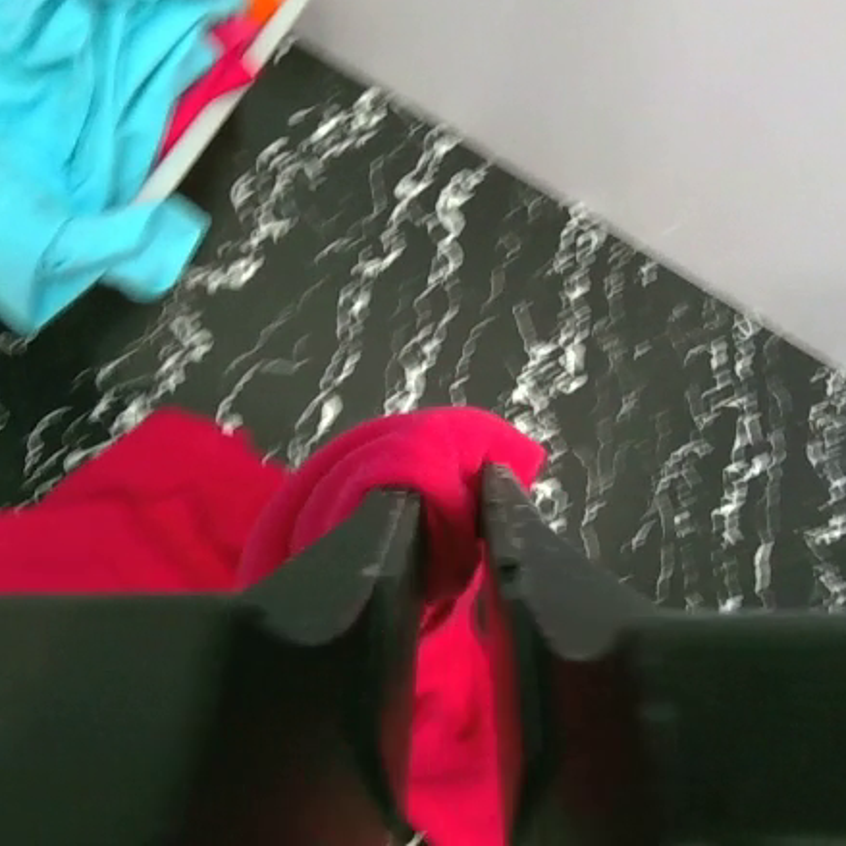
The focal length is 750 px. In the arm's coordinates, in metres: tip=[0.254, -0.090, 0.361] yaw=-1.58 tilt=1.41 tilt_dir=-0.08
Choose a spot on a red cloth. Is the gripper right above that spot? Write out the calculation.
Red cloth: pixel (157, 517)
Spot straight below the gripper: (182, 702)
Gap right in the image ≈ -0.035 m
Gap up in the image ≈ 0.097 m
Image right, in the arm's axes = (cos(yaw), sin(yaw)) = (cos(-1.58), sin(-1.58)) = (-0.009, -1.000)
Image up, in the arm's axes = (-sin(yaw), cos(yaw)) = (1.000, -0.009)
Move = gap right × image right + gap up × image up = -0.035 × (-0.009, -1.000) + 0.097 × (1.000, -0.009) = (0.097, 0.034) m
Target = tip + move = (0.254, -0.090) + (0.097, 0.034) = (0.351, -0.056) m
Length of the move = √(0.097² + 0.034²) = 0.103 m
Lined up (within 0.02 m)? 0.103 ≥ 0.02, so no
